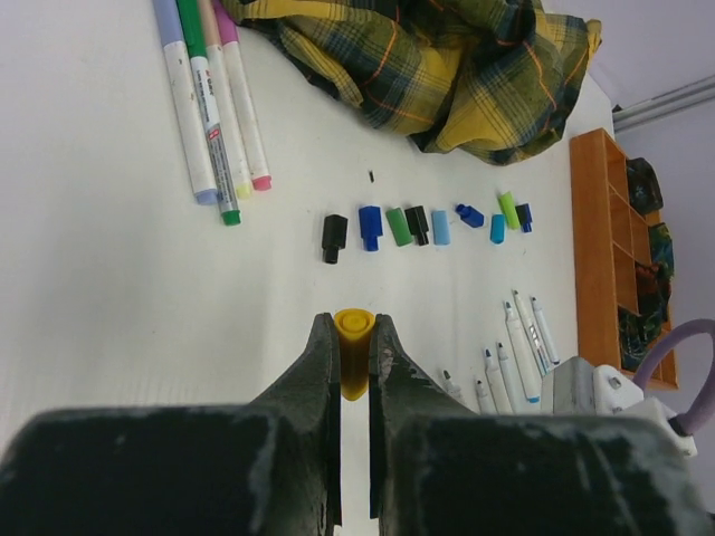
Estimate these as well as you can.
**Quick one: the point at (400, 273) or the point at (531, 34), which is farther out from the camera?**
The point at (400, 273).

**Say the depth of the point at (458, 57). Roughly is fine.**
About 14 inches.

**Between the point at (359, 63) and the point at (583, 88), which is at greater depth?**
The point at (583, 88).

**the point at (64, 149) further from lens than the point at (189, 236)
(Y/N)**
N.

**Estimate, in the real 3D scene, the distance from the point at (531, 34) to the point at (583, 88). Roughly is fine.**
About 21 inches.

